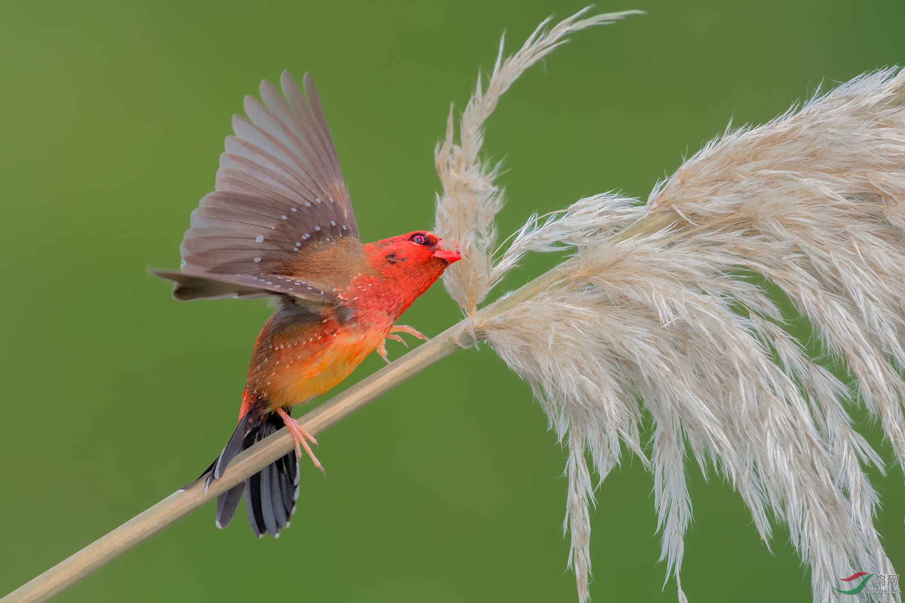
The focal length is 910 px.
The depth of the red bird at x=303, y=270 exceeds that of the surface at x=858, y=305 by 35 mm.
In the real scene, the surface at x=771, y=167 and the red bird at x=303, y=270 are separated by 133 mm, point to point.
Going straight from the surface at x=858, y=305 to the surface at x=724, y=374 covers 38 mm.
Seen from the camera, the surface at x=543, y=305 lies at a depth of 243 mm.
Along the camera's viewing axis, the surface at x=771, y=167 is 245 mm out.
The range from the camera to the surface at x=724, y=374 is 247 mm.
